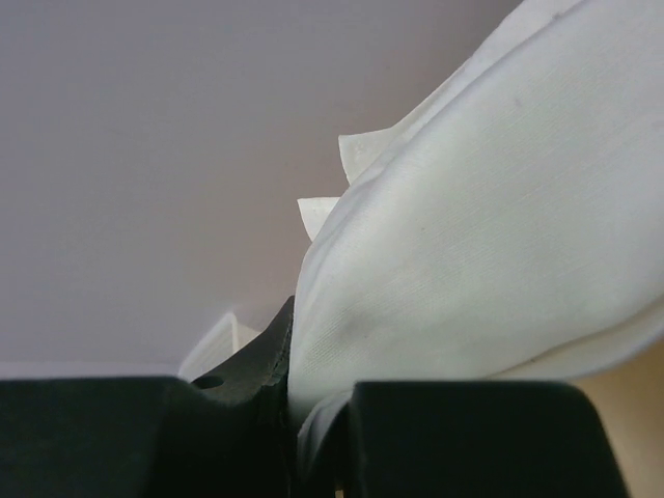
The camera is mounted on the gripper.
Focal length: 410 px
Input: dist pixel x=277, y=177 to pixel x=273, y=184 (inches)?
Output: That's roughly 0.4 inches.
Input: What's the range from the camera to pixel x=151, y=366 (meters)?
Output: Close to 0.871 meters.
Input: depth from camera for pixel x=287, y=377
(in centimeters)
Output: 7.8 centimeters or so.
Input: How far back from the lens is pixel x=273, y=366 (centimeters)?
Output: 8.3 centimeters from the camera.
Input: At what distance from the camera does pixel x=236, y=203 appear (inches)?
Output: I'd say 16.5 inches.
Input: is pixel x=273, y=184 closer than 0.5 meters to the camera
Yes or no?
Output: yes
